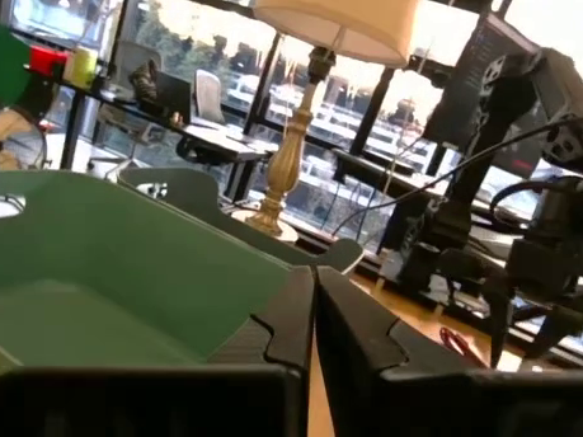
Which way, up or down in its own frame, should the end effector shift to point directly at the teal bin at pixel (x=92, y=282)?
down
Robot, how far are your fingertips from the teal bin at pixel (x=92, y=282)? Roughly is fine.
approximately 38 centimetres
